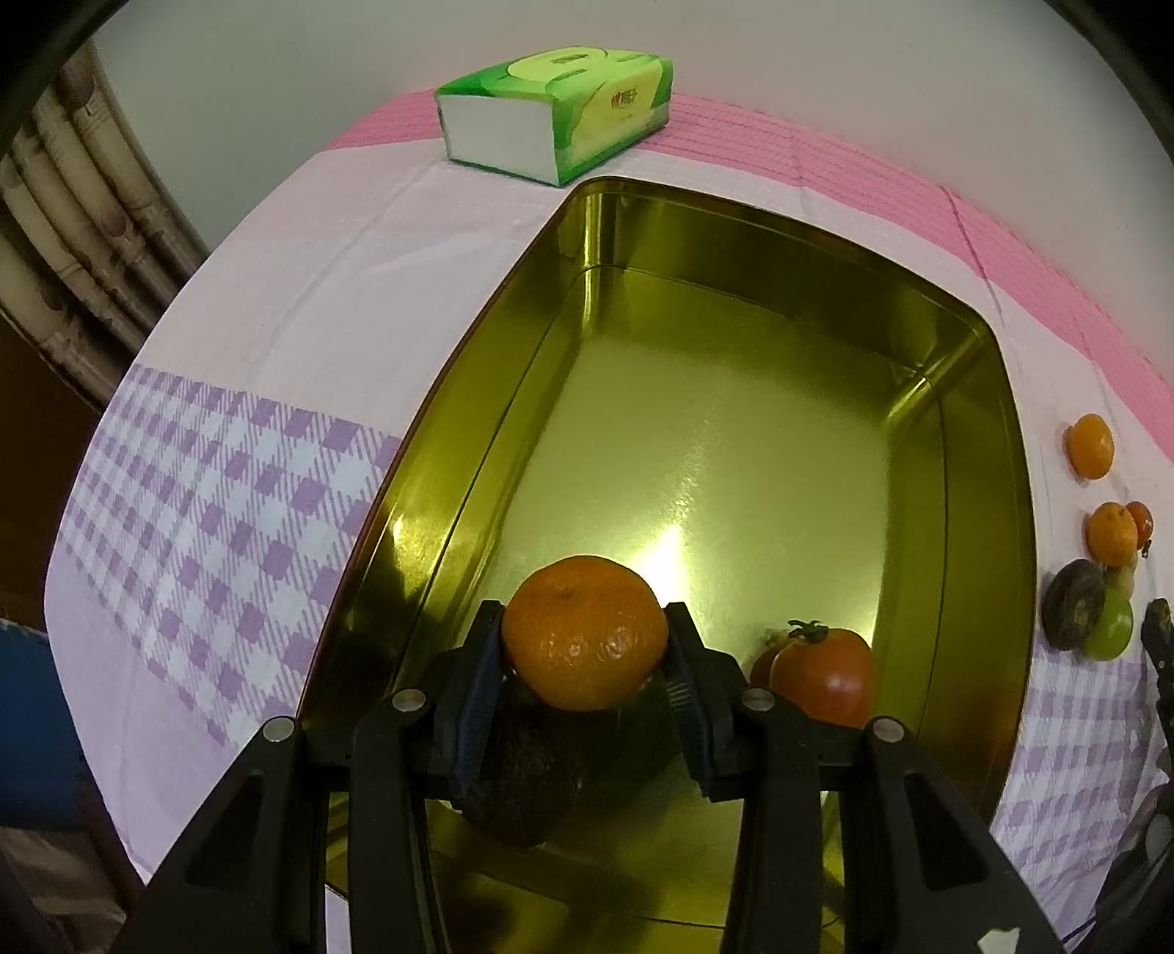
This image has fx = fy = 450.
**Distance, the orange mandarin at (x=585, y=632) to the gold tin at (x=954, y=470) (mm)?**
161

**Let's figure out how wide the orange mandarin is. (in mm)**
37

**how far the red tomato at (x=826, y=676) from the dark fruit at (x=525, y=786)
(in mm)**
79

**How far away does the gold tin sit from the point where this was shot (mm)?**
138

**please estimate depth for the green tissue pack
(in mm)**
170

